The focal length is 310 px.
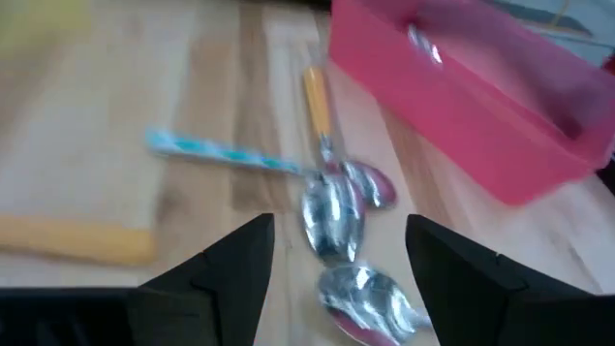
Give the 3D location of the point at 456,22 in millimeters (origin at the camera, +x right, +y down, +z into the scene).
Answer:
(184, -186, 382)

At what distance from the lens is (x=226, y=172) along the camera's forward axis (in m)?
0.214

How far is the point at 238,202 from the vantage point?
201 millimetres

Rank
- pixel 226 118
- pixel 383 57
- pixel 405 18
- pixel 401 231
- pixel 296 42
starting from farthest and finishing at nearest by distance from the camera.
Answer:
pixel 405 18 → pixel 296 42 → pixel 383 57 → pixel 226 118 → pixel 401 231

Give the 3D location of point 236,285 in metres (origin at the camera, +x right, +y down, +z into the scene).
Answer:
(-0.016, 0.025, 0.070)

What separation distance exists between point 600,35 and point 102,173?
459.8 cm

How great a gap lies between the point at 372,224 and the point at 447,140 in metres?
0.114

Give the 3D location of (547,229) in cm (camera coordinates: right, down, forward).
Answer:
(19.5, 4.6, 24.9)

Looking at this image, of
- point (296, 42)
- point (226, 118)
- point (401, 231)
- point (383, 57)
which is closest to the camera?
point (401, 231)

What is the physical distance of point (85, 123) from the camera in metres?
0.212

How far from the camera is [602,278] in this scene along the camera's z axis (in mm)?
229

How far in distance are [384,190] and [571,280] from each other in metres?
0.150

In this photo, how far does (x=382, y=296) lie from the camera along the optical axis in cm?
16.8

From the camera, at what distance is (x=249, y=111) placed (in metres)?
0.255

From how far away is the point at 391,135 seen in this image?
0.914 ft

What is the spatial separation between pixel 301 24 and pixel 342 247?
0.914ft

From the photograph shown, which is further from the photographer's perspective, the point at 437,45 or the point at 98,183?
the point at 437,45

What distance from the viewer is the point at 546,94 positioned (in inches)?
13.56

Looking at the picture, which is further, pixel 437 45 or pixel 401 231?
pixel 437 45

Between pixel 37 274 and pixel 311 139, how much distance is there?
18.4 centimetres

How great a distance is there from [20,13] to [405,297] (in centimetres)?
36.9

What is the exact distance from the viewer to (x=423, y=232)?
91mm
